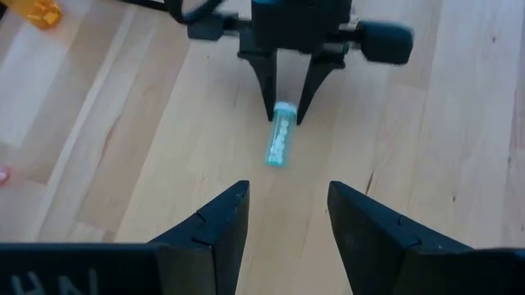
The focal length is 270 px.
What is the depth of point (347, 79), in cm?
30.6
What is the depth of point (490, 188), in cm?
27.5
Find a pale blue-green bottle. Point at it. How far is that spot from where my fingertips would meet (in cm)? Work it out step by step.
Where the fingertips would meet: pixel (289, 196), depth ≈ 11.0 cm
Pale blue-green bottle: pixel (285, 110), depth ≈ 26.0 cm
Forward = object depth − fingertip depth = 26.0 − 11.0 = 15.0 cm
Right of the fingertips ≈ 1.0 cm
Down from the fingertips ≈ -5.8 cm
Straight-line distance = √(forward² + right² + down²) = √(15.0² + 1.0² + (-5.8)²) = 16.1 cm
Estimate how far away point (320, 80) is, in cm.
23.6
